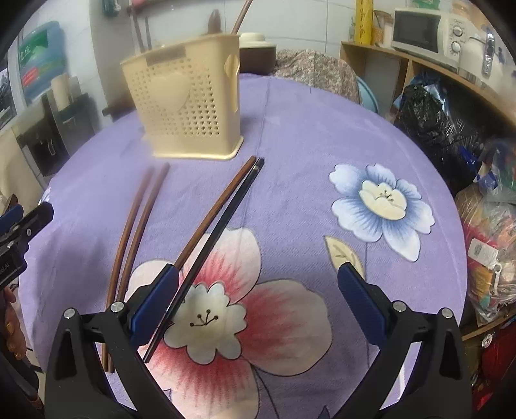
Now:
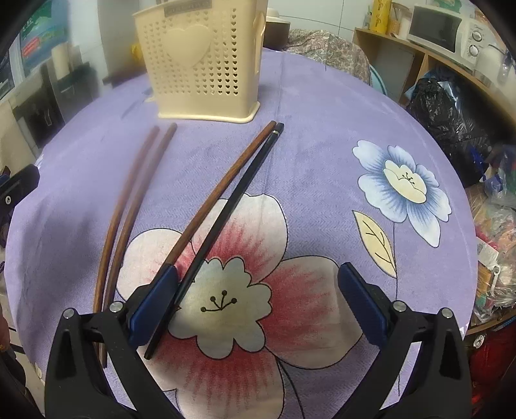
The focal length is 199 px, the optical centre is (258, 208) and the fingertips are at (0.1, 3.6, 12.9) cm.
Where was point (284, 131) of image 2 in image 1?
[264, 164]
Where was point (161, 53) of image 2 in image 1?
[149, 100]
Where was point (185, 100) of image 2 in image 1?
[175, 141]
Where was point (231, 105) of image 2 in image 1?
[214, 144]
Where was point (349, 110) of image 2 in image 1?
[329, 133]
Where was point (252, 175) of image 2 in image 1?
[232, 210]
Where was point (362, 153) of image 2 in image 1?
[339, 177]
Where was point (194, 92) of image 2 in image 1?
[181, 134]
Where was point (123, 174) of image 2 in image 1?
[125, 211]
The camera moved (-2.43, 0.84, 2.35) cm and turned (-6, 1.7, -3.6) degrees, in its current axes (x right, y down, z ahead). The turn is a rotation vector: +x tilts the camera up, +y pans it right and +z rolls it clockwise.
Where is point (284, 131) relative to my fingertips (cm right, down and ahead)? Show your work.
Match in image 1: (264, 164)
Lens distortion: too large to triangulate
Estimated depth ≈ 20.5 cm
Right of the camera ≈ 2.9 cm
Down from the camera ≈ -8.5 cm
Offset = (right, down, depth) - fingertips = (2.9, -8.5, 20.5) - (0.1, 3.6, 12.9) = (2.8, -12.1, 7.6) cm
Would the fingertips close on that exact spot? no
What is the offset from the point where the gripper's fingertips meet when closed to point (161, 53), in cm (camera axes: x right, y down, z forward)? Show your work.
Match in image 1: (149, 100)
Lens distortion: too large to triangulate
Estimated depth ≈ 14.6 cm
Right of the camera ≈ -10.5 cm
Down from the camera ≈ -16.7 cm
Offset = (right, down, depth) - fingertips = (-10.5, -16.7, 14.6) - (0.1, 3.6, 12.9) = (-10.6, -20.3, 1.7) cm
Would the fingertips close on that exact spot? no
